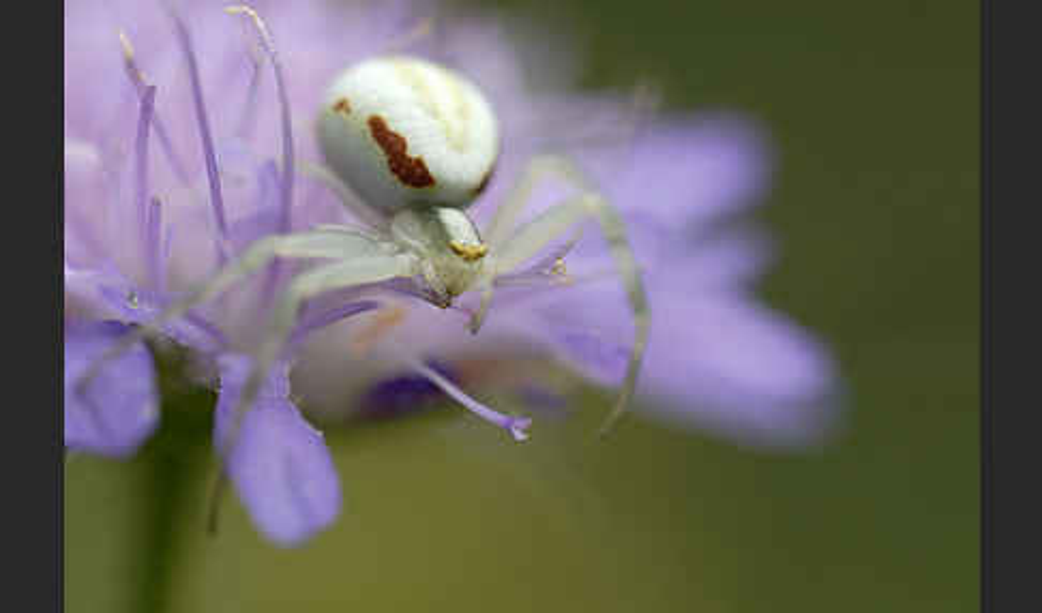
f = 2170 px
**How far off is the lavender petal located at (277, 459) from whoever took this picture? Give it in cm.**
That's 5.5 cm.

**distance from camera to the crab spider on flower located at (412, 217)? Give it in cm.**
The crab spider on flower located at (412, 217) sits about 6.8 cm away.

